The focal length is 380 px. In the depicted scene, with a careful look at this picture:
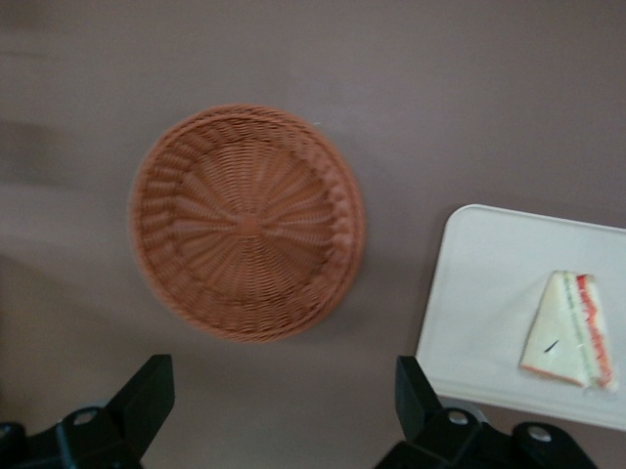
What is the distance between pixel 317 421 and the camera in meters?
0.556

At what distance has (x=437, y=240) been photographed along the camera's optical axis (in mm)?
497

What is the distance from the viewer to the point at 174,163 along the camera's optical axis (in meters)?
0.480

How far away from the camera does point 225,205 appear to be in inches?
19.72

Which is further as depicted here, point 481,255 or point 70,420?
point 481,255

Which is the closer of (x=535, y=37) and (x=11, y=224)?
(x=535, y=37)

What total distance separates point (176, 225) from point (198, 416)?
29.5 centimetres

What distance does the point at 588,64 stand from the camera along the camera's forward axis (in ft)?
1.465

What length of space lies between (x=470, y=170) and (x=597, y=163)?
15.1 cm

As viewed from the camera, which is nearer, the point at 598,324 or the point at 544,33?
the point at 544,33

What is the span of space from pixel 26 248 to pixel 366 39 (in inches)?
21.95

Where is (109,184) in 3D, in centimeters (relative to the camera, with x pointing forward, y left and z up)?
(52.4, 28.7, 7.7)

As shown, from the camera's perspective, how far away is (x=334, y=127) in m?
0.483

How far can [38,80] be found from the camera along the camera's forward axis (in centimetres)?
50.9

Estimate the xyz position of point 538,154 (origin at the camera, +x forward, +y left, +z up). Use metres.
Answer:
(0.468, -0.276, 0.105)

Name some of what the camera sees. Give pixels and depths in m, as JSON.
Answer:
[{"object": "sandwich", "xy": [570, 329], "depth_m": 0.498}, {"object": "tray", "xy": [489, 293], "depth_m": 0.500}]

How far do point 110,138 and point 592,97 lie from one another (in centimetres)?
61.5

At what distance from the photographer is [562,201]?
47.4 centimetres
